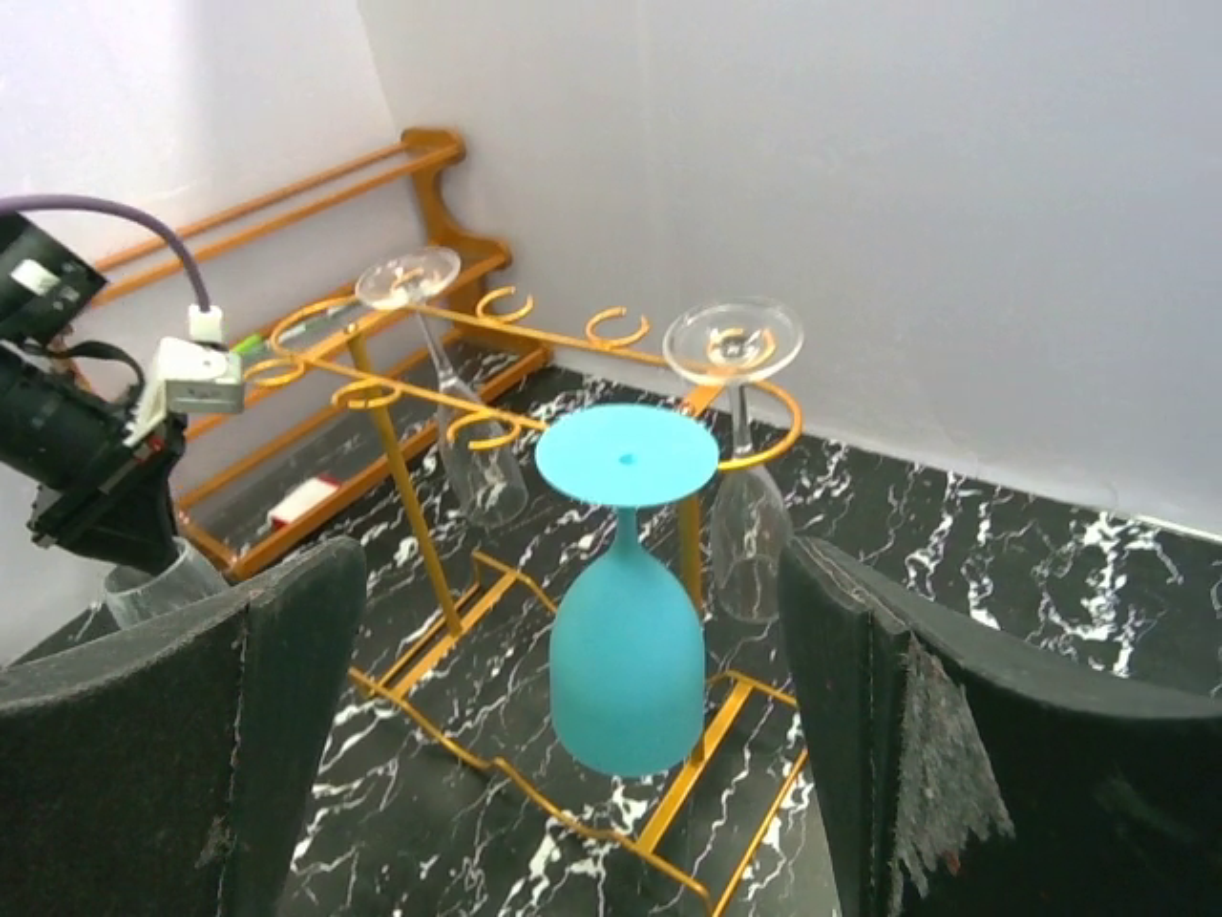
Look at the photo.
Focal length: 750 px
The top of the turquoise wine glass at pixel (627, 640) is 346 millimeters above the work surface.
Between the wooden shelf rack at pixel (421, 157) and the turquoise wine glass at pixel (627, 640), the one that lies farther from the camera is the wooden shelf rack.
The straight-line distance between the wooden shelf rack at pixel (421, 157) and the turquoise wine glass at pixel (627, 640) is 786 millimeters.
